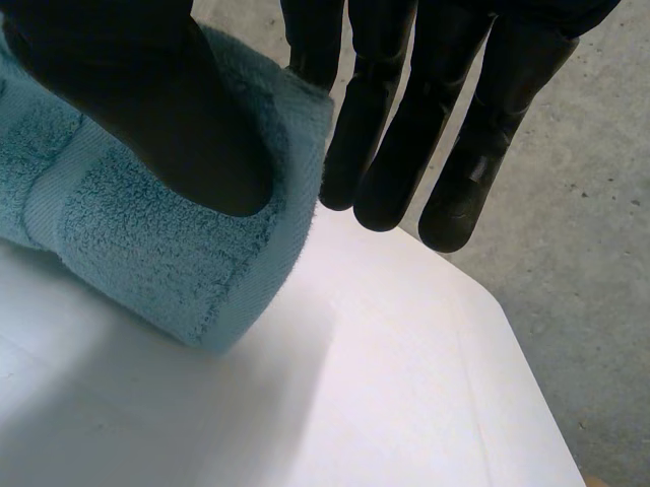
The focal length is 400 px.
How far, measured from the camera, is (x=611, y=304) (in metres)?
0.658

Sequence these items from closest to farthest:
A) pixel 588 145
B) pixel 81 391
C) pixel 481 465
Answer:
pixel 81 391
pixel 481 465
pixel 588 145

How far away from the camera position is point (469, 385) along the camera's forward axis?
0.357 meters

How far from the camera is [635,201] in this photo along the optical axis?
598 mm

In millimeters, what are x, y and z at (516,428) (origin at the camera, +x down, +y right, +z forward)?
(166, 172, 350)

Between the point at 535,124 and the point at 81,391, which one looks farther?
the point at 535,124

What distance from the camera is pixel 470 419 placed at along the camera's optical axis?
312 millimetres

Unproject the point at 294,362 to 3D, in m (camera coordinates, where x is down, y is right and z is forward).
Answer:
(0.075, -0.017, 0.243)

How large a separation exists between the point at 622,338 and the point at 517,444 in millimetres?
491

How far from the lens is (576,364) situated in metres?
0.706

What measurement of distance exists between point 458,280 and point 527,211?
0.159m

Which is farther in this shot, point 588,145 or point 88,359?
point 588,145

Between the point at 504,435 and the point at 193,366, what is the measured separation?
0.268m

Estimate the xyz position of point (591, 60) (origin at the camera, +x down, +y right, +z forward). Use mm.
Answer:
(-249, 373, 547)

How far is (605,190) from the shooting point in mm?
601

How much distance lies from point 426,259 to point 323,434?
43.4 centimetres

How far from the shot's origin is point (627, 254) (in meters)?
0.626

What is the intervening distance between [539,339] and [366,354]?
1.789 feet

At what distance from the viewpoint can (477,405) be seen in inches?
13.27

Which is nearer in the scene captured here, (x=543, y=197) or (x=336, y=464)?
(x=336, y=464)

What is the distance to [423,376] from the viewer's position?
1.051 feet

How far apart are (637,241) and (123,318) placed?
727mm

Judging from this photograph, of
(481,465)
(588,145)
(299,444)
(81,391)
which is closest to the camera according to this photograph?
(81,391)
